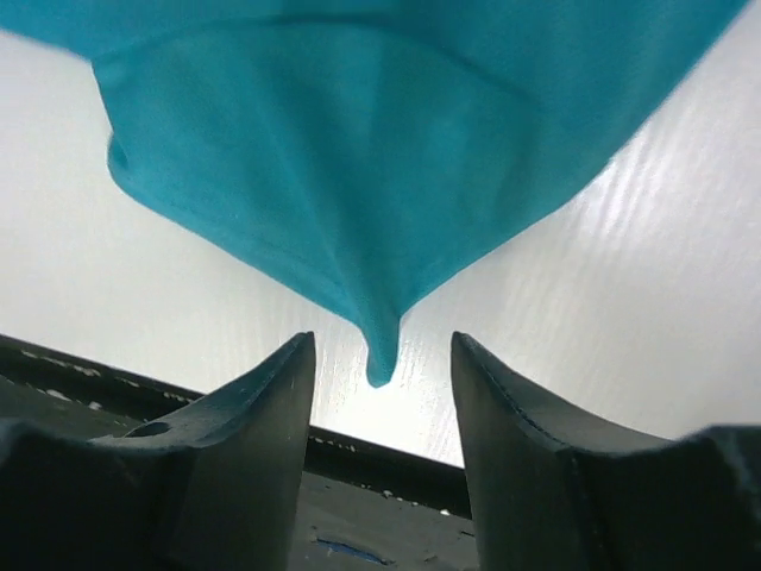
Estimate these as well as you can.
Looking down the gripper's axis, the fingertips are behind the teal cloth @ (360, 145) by 0.055 metres.
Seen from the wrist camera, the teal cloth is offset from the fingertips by 0.007 metres left.
